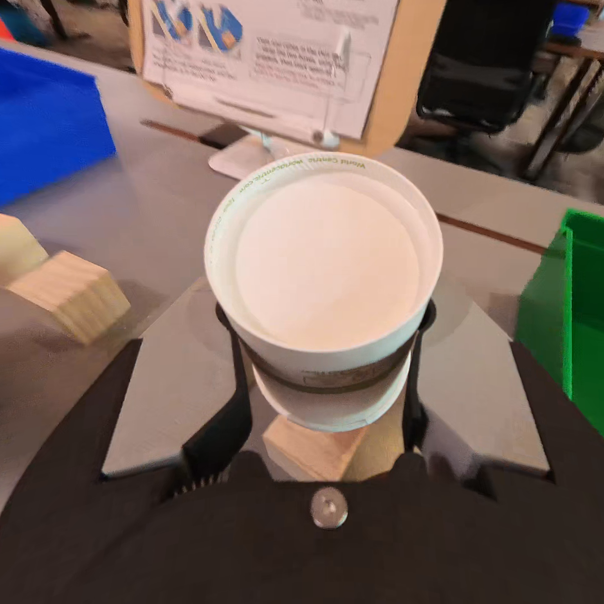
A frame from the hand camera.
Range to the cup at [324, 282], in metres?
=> Around 0.083 metres
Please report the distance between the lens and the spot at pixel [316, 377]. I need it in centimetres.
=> Around 8.8 centimetres
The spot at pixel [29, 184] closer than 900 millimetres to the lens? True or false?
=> True
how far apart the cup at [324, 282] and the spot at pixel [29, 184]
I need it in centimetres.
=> Around 51.0 centimetres
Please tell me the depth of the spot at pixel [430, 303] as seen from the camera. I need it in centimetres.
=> Around 10.1 centimetres
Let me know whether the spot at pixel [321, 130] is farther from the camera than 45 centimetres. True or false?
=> False
